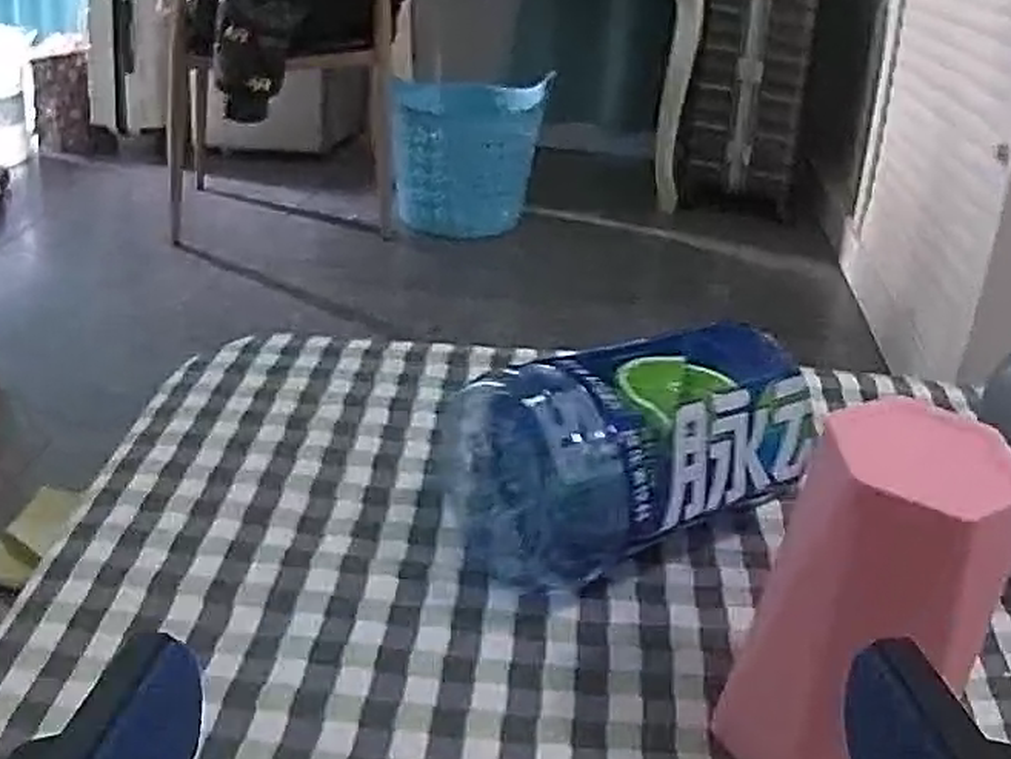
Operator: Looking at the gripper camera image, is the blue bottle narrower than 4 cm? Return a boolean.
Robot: false
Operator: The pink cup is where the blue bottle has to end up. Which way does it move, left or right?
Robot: right
